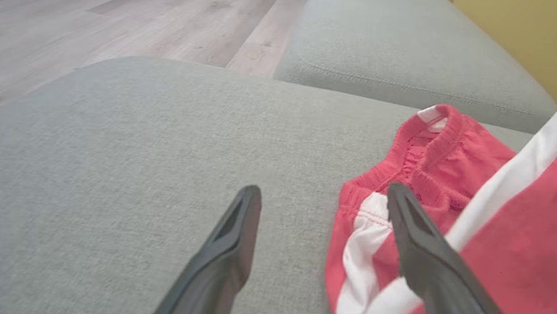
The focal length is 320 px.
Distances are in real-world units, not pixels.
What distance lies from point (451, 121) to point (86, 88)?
349mm

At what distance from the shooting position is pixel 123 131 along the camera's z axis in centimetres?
28.8

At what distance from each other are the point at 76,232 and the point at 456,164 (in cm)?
25.6

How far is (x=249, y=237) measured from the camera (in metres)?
0.091

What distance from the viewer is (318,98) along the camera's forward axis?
380mm

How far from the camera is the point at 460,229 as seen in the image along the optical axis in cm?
15.3

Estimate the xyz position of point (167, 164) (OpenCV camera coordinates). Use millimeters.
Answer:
(-82, 6, 256)

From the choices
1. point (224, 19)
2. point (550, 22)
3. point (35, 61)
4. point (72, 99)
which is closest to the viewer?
point (72, 99)

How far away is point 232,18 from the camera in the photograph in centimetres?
173.1

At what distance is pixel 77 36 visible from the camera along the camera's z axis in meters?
1.323

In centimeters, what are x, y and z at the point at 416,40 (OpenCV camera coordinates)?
(28.0, -23.8, 62.9)

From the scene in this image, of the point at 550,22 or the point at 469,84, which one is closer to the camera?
the point at 469,84

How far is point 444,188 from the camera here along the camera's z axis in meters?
0.217

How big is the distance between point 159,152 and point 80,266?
0.339 ft

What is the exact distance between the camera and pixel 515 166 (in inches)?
6.38

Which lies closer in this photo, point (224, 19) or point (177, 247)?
point (177, 247)

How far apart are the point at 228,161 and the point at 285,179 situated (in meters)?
0.049

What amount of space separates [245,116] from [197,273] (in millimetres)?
255

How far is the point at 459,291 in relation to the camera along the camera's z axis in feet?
0.205

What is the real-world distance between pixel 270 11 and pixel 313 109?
177.7 centimetres

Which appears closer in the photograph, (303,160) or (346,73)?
(303,160)

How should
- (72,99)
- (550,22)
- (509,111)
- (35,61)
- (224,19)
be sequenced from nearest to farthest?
(72,99) < (509,111) < (550,22) < (35,61) < (224,19)

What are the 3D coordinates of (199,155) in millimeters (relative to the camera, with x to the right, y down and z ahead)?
(-61, -1, 266)
